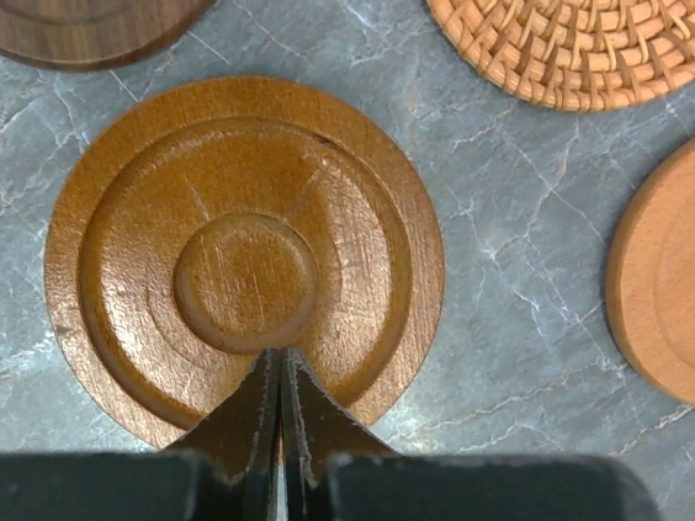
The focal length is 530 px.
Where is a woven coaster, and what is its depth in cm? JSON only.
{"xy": [577, 54], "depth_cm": 14.2}
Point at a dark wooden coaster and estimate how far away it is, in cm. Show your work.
Pixel: (247, 237)
Edge pixels: (46, 277), (439, 235)
Apparent size = sqrt((439 - 46)^2 + (277 - 235)^2) = 395 px
True size: about 10.8 cm
Distance = focal length * true size / apparent size = 530 * 10.8 / 395 = 14.5 cm
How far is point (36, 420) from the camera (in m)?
0.163
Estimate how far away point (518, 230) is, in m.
0.157
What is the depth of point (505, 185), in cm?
15.3
